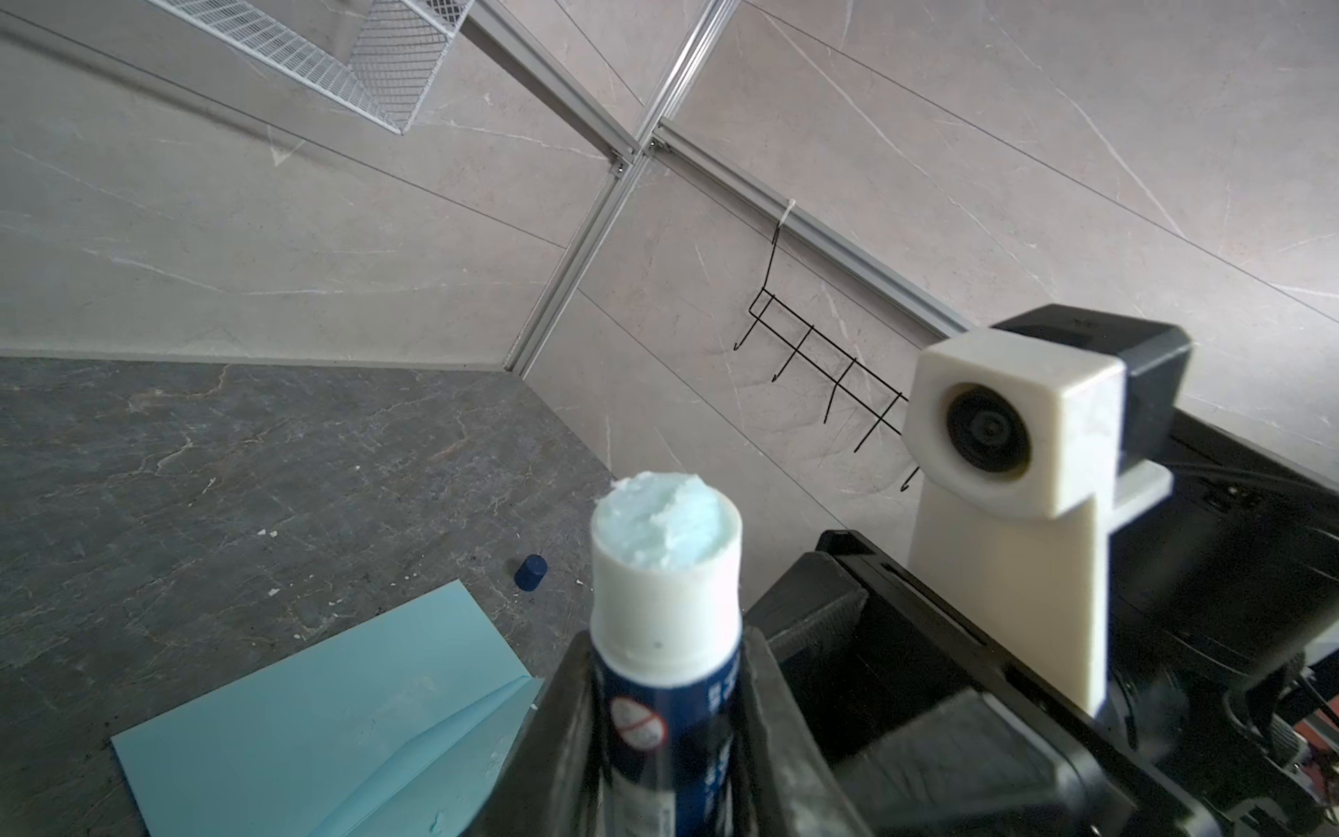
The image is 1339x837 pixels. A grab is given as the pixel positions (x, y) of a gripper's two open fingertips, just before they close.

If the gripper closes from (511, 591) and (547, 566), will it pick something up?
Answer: Yes

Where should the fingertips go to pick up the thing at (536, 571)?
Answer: [[510, 563], [546, 589]]

